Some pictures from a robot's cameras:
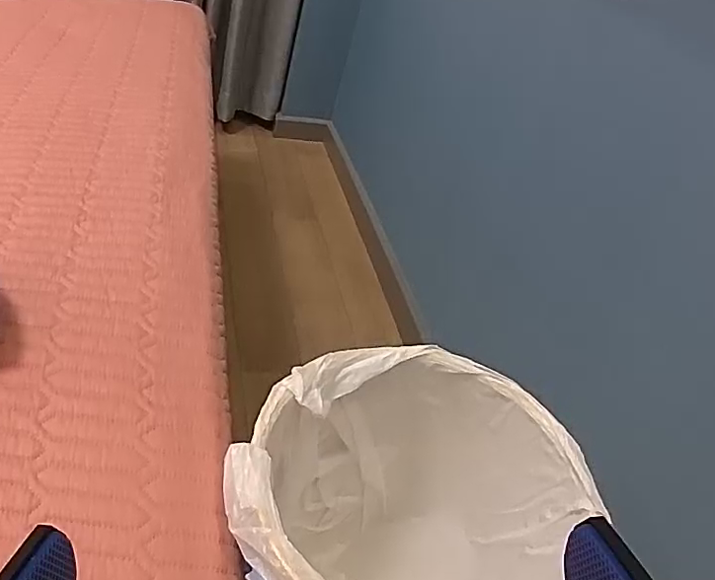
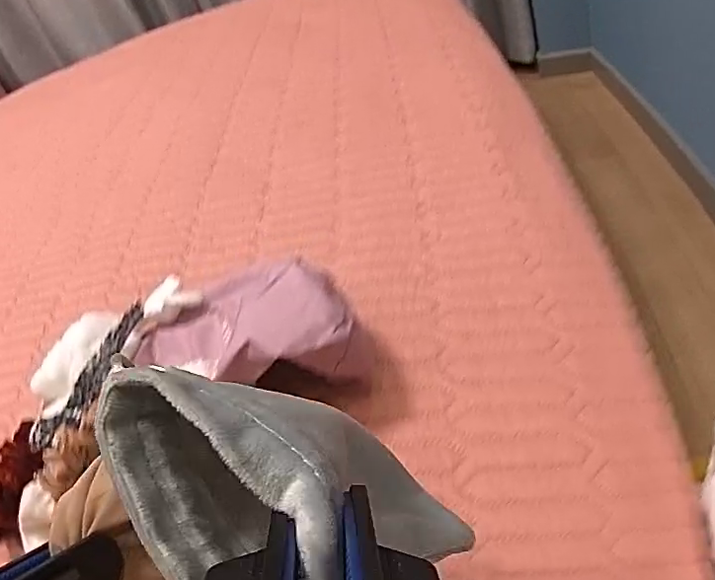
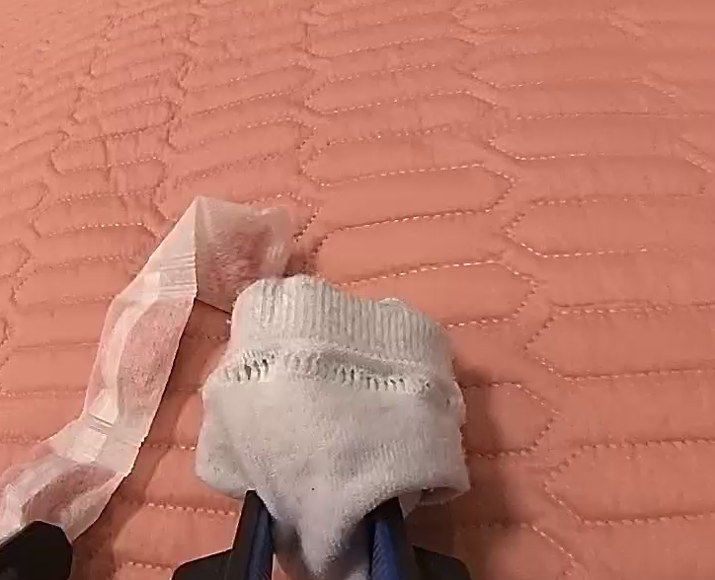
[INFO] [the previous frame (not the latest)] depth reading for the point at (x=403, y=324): 37.4 centimeters
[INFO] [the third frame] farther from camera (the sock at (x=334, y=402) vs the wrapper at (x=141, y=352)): the wrapper
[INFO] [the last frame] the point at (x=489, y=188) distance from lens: 18.2 centimeters
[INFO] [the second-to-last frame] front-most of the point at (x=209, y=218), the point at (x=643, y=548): the point at (x=643, y=548)
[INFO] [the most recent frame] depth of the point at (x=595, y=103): 19.0 centimeters
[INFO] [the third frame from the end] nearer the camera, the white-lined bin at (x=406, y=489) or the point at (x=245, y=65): the white-lined bin at (x=406, y=489)
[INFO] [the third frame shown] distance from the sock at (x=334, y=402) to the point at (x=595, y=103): 14.2 centimeters
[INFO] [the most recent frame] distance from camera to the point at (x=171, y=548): 15.2 centimeters
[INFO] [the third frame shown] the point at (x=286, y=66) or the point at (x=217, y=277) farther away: the point at (x=286, y=66)
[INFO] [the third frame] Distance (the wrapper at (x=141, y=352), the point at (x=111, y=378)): 1.2 centimeters
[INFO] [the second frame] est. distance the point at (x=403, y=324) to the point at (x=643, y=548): 19.3 centimeters
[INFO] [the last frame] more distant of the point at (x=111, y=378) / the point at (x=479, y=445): the point at (x=111, y=378)
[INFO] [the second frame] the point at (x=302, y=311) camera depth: 30.0 centimeters
